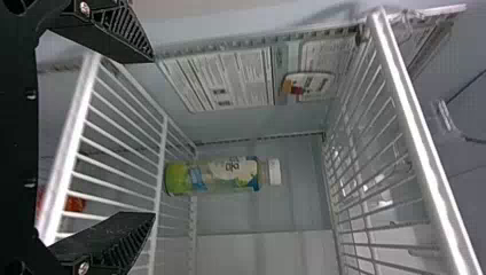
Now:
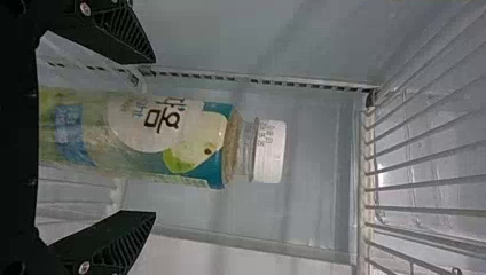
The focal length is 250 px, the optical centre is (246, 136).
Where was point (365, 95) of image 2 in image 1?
[320, 136]
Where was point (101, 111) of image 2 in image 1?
[207, 167]
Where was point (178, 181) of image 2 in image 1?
[240, 190]
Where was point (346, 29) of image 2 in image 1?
[298, 112]
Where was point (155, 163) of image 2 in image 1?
[232, 183]
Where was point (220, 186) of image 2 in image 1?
[258, 189]
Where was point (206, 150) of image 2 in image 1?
[251, 174]
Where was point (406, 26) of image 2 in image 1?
[322, 108]
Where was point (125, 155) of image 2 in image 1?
[220, 182]
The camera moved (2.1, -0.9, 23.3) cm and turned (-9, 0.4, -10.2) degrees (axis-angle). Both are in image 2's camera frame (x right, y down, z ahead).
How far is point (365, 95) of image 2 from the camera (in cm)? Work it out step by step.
In image 1: (320, 136)
Lens distortion: small
Corrected for the turn = (320, 136) rotated by (9, -0.4, 10.2) degrees = (321, 110)
Disparity in x = 321 − 365 = -44 px
Pixels from centre = 321 − 246 = 75 px
Depth = (focal length × move right − pixels from centre × move ahead) / disparity = (250 × 2.1 − 75 × 23.3) / (-44) = (525 − 1747.5) / (-44) = -1222.5 / (-44) = 27.8 cm
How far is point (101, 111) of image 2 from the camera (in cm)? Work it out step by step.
In image 1: (207, 167)
Lens distortion: small
Corrected for the turn = (207, 167) rotated by (9, -0.4, 10.2) degrees = (204, 120)
Disparity in x = 204 − 101 = 103 px
Pixels from centre = 204 − 246 = -42 px
Depth = (focal length × move right − pixels from centre × move ahead) / disparity = (250 × 2.1 − (-42) × 23.3) / 103 = (525 − (-978.6)) / 103 = 1503.6 / 103 = 14.6 cm
